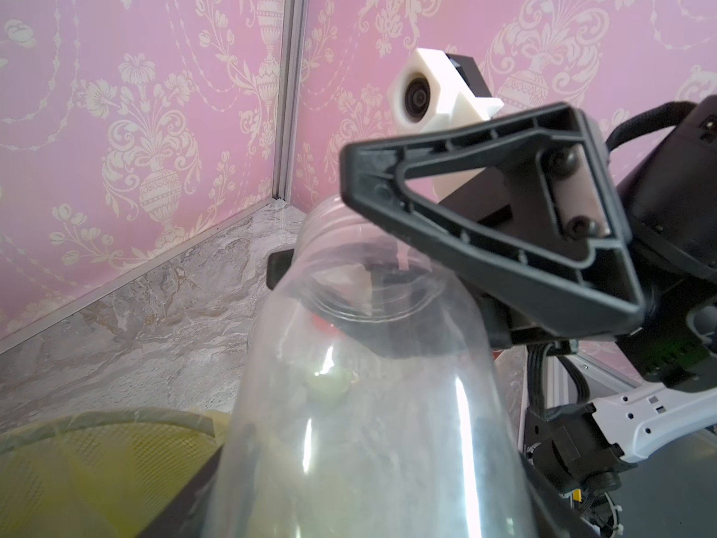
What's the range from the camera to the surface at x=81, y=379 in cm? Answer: 42.5 centimetres
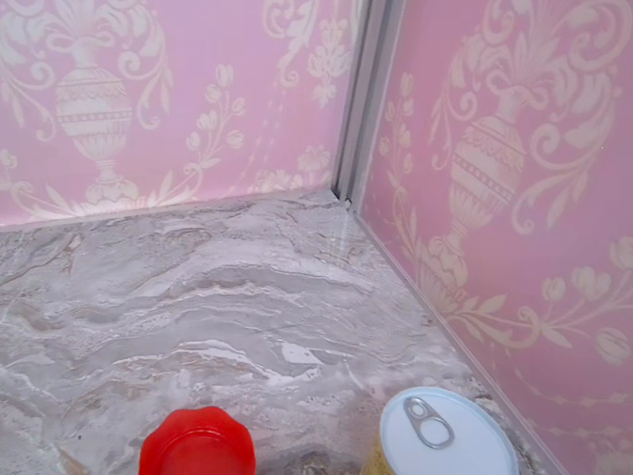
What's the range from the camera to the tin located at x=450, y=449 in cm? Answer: 24.2 centimetres
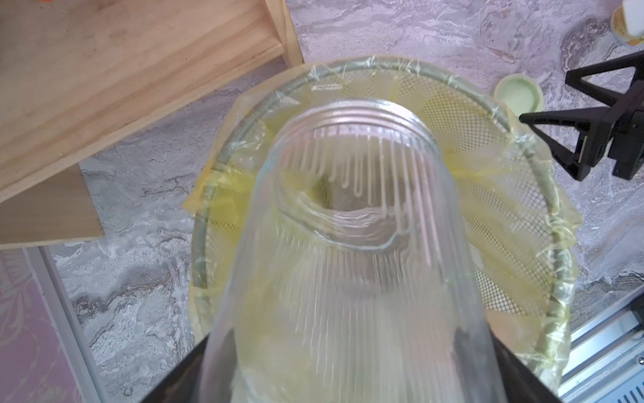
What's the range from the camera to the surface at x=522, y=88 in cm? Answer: 41.0 centimetres
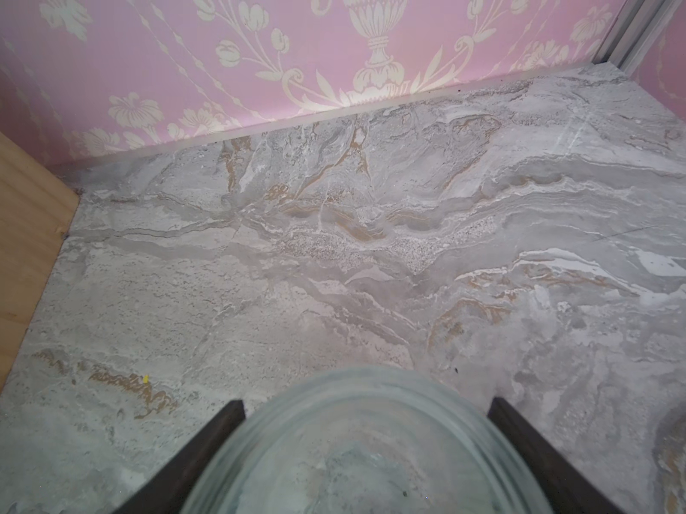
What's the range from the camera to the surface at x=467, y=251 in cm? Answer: 23.2 centimetres
